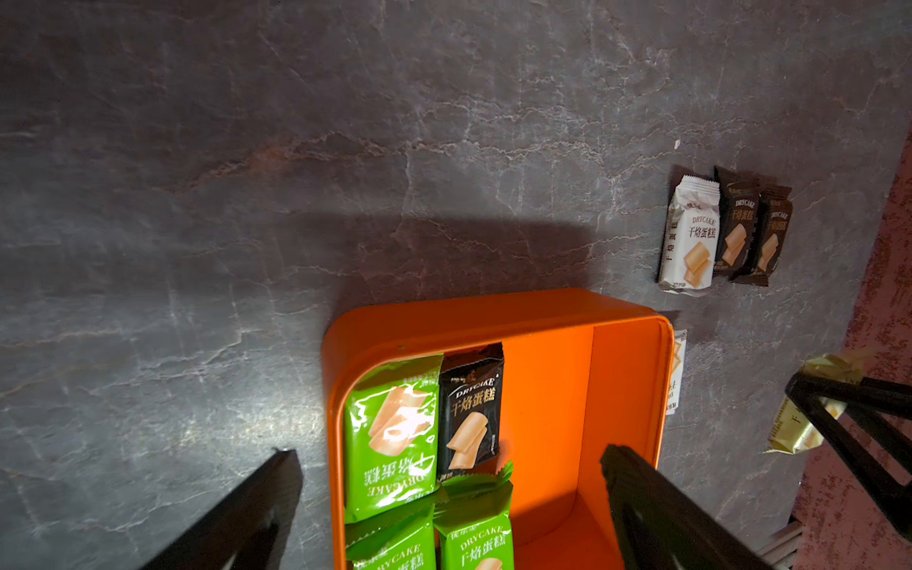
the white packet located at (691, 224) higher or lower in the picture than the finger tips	higher
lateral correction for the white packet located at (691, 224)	right
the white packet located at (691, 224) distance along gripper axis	0.174 m
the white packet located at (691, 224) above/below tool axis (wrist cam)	up 0.015 m
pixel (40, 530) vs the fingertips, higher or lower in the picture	lower
